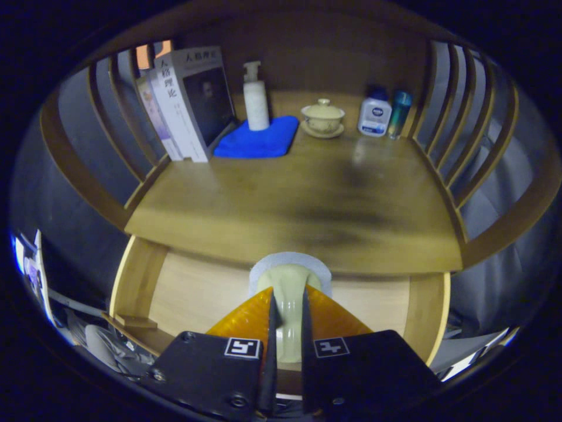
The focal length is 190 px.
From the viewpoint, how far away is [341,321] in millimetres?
80

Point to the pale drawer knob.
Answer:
(289, 287)

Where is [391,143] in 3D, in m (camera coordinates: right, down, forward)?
(0.240, -0.172, 0.338)

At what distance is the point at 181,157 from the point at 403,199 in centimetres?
42.1

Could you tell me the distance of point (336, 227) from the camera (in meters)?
0.23

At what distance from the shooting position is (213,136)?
1.084 feet

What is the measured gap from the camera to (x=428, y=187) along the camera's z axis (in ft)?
0.83

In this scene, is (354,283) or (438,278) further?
(354,283)

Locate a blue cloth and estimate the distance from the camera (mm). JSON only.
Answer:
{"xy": [260, 140], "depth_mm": 329}

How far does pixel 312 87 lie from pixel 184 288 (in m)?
0.52

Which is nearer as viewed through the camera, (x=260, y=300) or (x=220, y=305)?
(x=260, y=300)

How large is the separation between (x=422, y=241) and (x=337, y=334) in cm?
20.9

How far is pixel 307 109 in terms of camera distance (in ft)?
1.05

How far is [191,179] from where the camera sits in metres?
0.31

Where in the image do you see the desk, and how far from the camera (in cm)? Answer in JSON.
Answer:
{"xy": [298, 205], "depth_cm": 25.3}

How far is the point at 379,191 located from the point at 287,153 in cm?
17.6

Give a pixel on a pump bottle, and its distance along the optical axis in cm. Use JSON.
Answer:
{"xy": [256, 97], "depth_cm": 30.7}

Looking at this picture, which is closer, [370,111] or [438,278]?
[438,278]

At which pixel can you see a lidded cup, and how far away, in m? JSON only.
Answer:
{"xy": [323, 117], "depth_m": 0.299}

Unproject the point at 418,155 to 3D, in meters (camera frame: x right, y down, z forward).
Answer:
(0.292, -0.139, 0.306)

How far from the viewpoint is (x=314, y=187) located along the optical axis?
0.888 ft

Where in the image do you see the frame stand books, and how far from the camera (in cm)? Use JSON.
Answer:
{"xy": [187, 99], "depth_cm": 21.8}

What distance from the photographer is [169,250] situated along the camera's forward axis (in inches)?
13.52
